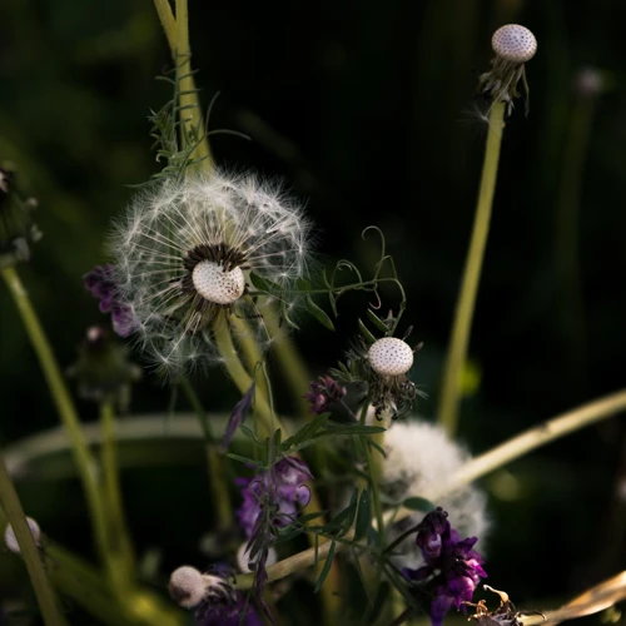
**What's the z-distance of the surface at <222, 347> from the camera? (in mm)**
299

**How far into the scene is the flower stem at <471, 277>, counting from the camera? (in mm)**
356

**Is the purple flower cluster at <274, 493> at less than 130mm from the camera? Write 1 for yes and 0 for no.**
0

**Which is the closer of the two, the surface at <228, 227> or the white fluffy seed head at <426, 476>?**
surface at <228, 227>

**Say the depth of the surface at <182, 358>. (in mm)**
298

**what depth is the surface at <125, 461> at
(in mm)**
484

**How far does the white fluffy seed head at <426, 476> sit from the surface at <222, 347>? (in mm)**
80

